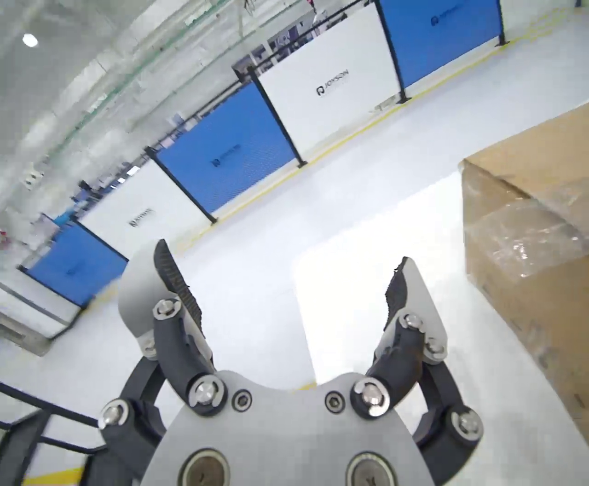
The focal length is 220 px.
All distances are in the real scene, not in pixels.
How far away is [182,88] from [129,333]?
4.919 metres

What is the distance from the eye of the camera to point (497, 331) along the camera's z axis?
218 millimetres

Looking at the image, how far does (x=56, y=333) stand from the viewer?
3.227 m

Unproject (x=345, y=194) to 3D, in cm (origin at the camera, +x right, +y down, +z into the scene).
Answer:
(51.1, -46.5, 190.2)

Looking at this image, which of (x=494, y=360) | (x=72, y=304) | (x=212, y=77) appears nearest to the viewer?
(x=494, y=360)

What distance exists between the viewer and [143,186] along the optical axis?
2.695m

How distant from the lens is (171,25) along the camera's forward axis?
13.099 ft

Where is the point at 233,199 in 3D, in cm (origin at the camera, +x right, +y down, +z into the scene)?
(-72.0, -66.8, 298.9)

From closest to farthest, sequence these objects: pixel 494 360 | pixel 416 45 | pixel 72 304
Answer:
pixel 494 360 → pixel 416 45 → pixel 72 304

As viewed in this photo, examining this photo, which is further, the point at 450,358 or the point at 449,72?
the point at 449,72

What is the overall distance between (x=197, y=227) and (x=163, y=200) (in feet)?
1.817

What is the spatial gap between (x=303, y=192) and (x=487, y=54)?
9.591ft

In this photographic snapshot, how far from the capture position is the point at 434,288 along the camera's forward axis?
0.932ft

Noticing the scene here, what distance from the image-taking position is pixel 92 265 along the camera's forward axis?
314.6 centimetres

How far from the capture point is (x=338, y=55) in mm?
2250

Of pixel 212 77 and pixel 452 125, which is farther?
pixel 212 77

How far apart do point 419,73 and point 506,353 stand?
3.402 meters

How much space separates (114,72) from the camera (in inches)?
163.01

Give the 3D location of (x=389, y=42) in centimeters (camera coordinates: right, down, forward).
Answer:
(111.9, -223.6, 223.6)

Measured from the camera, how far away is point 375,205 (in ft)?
5.323

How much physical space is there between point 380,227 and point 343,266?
10.5cm

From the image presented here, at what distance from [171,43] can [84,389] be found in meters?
5.844
